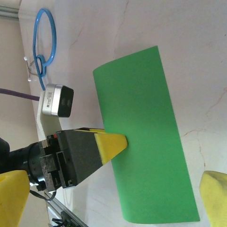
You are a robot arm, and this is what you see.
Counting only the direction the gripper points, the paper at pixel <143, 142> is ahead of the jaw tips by twelve centimetres.
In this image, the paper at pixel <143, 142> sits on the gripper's right.
